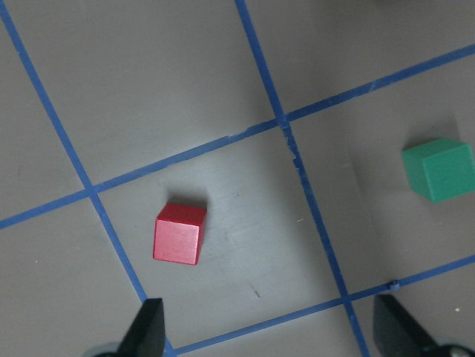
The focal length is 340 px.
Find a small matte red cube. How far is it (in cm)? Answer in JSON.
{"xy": [180, 223], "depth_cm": 35.9}
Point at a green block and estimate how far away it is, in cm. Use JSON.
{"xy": [439, 165], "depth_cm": 34.1}
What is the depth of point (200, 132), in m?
0.39
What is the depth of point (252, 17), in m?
0.36
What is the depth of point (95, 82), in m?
0.38
